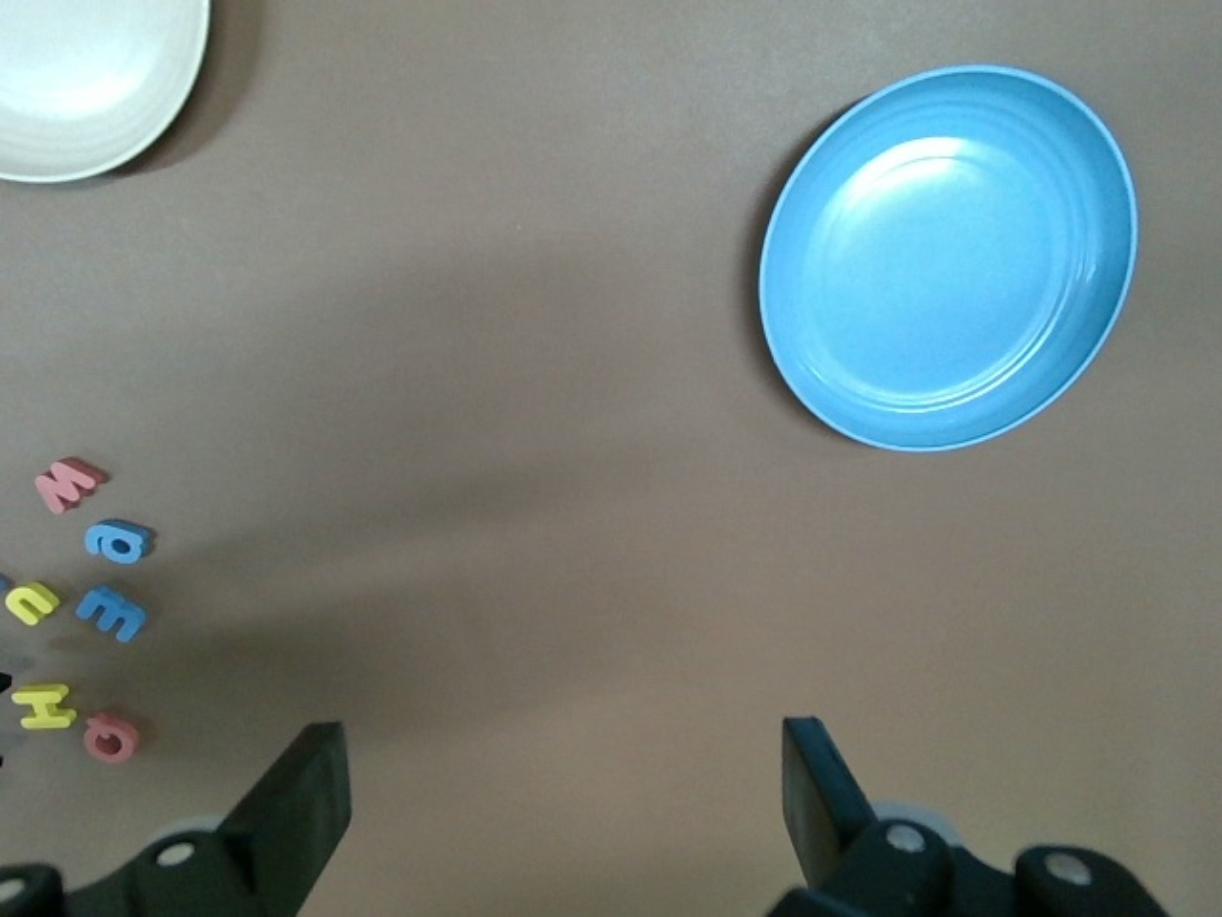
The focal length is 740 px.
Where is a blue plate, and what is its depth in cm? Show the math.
Pixel: (949, 258)
Edge pixels: (838, 121), (1058, 396)
Apparent size = √((1058 − 838)² + (396 − 121)²) = 352 px
Physical size ≈ 19.4 cm
Depth = focal length × physical size ÷ apparent size = 740 × 19.4 ÷ 352 = 40.8 cm
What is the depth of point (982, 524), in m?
0.46
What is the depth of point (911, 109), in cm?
37.2
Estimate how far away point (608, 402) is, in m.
0.43
